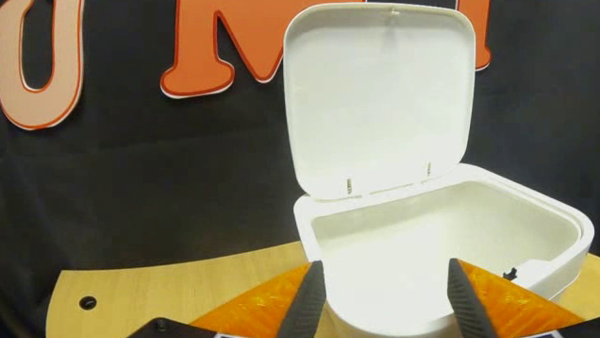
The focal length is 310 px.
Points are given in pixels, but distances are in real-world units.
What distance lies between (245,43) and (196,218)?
0.360 meters

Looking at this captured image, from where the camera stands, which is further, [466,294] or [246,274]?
[246,274]

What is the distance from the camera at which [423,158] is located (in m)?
0.295

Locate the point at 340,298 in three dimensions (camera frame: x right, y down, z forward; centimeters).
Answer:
(1.8, 8.4, 15.8)

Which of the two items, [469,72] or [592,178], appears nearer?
[469,72]

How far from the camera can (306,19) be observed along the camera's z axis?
21.5 centimetres

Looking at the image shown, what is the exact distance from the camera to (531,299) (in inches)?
3.13

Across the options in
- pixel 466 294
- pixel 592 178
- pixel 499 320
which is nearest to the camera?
pixel 499 320

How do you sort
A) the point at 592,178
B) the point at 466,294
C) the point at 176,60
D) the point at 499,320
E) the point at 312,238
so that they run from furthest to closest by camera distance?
1. the point at 592,178
2. the point at 176,60
3. the point at 312,238
4. the point at 466,294
5. the point at 499,320

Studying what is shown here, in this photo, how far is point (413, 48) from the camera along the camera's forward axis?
0.235 m

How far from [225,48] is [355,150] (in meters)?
0.293

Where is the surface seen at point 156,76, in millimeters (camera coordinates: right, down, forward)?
(-234, -150, 416)

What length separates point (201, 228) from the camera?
0.566 meters

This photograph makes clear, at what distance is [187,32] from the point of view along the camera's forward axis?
396mm

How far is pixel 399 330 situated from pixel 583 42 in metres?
0.835

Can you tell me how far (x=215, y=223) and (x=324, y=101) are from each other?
0.411m

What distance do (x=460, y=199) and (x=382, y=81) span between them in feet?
0.604

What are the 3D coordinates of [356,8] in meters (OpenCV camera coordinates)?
(0.038, -0.147, 0.210)

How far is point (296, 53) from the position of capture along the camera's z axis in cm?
23.0

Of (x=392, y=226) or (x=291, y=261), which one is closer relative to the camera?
(x=392, y=226)

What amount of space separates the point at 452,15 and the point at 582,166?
69.9 cm

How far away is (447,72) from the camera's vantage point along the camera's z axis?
0.249 meters

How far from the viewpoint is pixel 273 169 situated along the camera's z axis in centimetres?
55.1
